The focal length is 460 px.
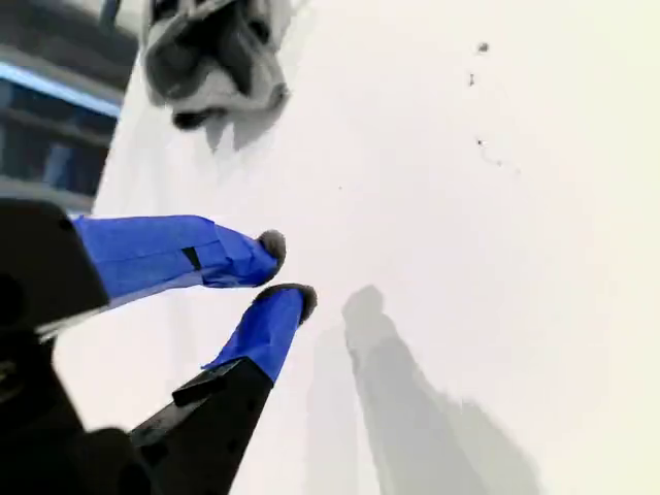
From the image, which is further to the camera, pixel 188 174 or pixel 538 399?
pixel 188 174

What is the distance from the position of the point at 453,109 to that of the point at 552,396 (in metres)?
0.085

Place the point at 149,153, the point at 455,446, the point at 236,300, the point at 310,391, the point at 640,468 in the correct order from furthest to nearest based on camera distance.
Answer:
1. the point at 149,153
2. the point at 236,300
3. the point at 310,391
4. the point at 455,446
5. the point at 640,468

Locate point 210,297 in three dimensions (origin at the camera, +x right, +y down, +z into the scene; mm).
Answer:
(-70, 29, 266)

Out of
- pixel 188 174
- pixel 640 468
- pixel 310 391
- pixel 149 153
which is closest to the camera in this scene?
pixel 640 468

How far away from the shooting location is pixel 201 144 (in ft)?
1.102

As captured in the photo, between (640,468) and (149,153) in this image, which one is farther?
(149,153)

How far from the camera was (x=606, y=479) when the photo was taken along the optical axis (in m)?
0.087

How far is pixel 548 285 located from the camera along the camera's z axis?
10.5cm

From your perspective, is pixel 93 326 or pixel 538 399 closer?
pixel 538 399

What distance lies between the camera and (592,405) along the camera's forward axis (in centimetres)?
9.2

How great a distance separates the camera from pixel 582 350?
3.79 inches

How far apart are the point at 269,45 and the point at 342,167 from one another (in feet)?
0.391

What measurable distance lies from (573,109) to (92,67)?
2.650m

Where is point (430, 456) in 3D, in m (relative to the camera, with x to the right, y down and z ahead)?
(0.025, 0.054, 0.121)

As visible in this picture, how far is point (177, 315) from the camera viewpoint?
0.310 m

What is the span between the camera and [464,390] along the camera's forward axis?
117 mm

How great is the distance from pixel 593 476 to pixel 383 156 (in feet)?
0.363

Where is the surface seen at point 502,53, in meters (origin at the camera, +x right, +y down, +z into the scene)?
(0.048, -0.054, 0.131)

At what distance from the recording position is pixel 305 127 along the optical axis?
0.698ft

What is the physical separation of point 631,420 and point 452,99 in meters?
0.097

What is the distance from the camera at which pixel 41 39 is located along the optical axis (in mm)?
2106

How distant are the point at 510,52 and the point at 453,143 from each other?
28 millimetres
